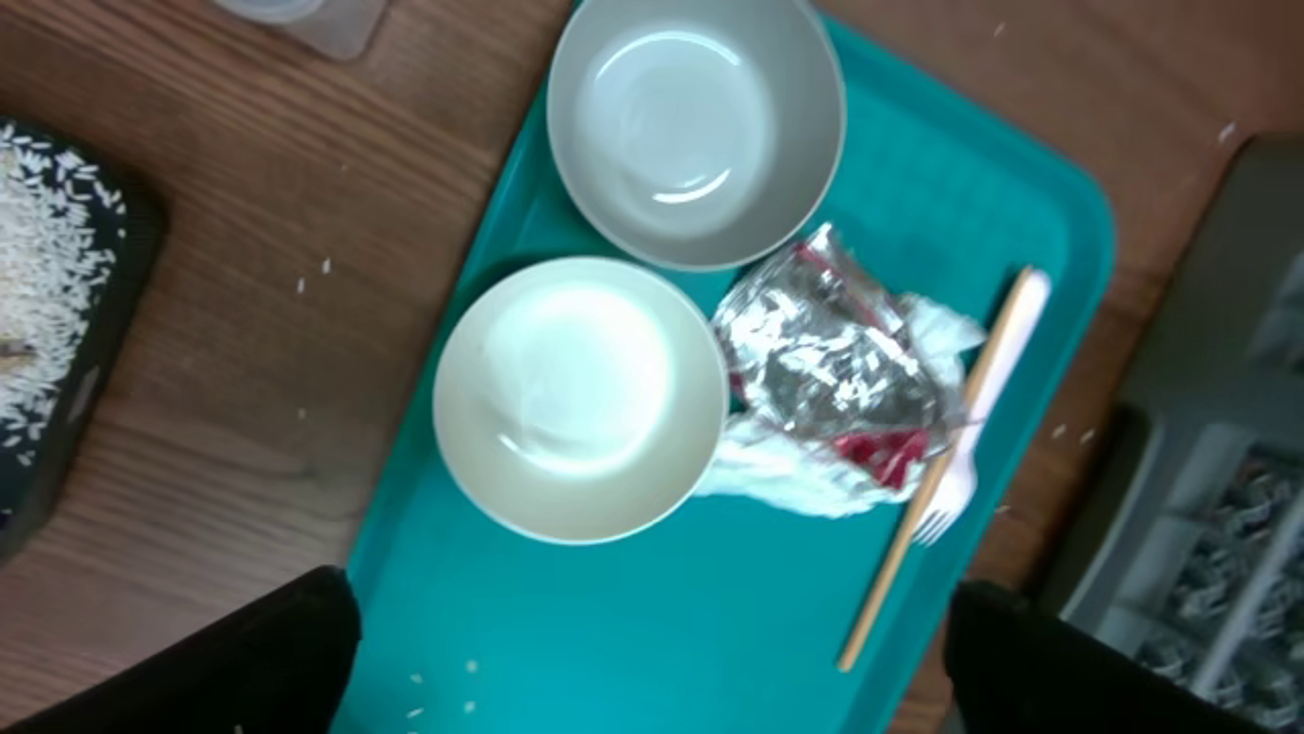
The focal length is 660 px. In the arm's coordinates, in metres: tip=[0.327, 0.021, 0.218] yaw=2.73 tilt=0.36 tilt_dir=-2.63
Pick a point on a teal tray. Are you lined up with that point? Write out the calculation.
Teal tray: pixel (667, 631)
Spot straight below the gripper: (550, 362)
Gap right in the image: about 0.059 m
Gap up in the image: about -0.145 m
Image right, in the arm's axes = (cos(yaw), sin(yaw)) = (cos(2.73), sin(2.73)) = (-0.916, 0.400)
Image up, in the arm's axes = (-sin(yaw), cos(yaw)) = (-0.400, -0.916)
Move = gap right * image right + gap up * image up = 0.059 * (-0.916, 0.400) + (-0.145) * (-0.400, -0.916) = (0.004, 0.156) m
New position = tip + move = (0.327, 0.021) + (0.004, 0.156) = (0.331, 0.177) m
Distance to move = sqrt(0.004^2 + 0.156^2) = 0.156 m
Lined up (within 0.02 m)? 0.156 >= 0.02, so no
